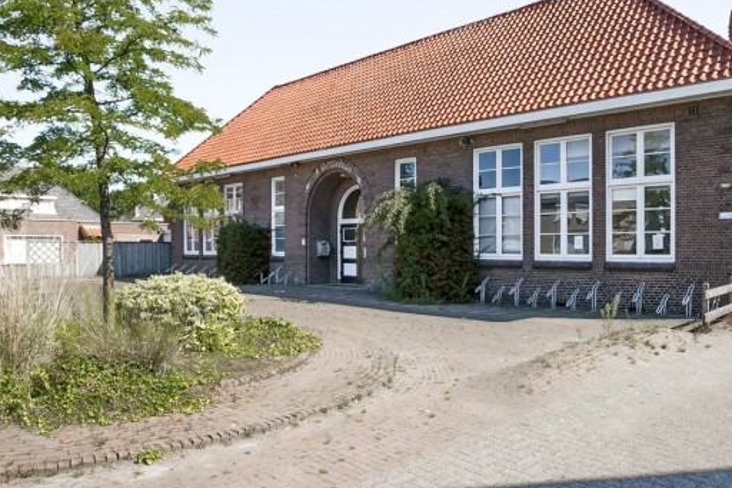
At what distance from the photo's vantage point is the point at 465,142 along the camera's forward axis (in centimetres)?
1567

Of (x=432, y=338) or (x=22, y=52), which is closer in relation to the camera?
(x=22, y=52)

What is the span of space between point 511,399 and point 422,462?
199 centimetres

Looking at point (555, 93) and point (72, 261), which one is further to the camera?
point (555, 93)

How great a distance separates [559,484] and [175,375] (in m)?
4.34

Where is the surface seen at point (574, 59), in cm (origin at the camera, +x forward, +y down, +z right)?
(1480, -453, 511)

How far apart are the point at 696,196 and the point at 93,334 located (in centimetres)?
1082

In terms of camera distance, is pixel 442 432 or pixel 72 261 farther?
pixel 72 261

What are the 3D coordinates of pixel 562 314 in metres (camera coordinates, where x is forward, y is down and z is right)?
(12.79, 1.45, 4.10)

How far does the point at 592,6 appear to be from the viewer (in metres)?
16.4

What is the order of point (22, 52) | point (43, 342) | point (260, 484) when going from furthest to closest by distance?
point (22, 52), point (43, 342), point (260, 484)

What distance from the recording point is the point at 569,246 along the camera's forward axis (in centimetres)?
1386

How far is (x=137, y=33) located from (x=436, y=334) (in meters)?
6.55

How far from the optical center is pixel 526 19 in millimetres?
18005

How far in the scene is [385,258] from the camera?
58.9 feet

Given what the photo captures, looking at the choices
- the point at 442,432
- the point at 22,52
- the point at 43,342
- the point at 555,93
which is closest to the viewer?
the point at 442,432

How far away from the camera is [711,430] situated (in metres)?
5.58

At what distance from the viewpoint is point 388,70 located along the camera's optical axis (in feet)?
70.2

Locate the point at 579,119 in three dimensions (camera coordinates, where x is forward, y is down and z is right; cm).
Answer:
(1349, -277, 477)

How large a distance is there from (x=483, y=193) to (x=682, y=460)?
10.8m

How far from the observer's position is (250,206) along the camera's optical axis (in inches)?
912

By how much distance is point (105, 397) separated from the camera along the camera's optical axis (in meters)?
6.44

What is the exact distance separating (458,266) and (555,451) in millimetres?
10125
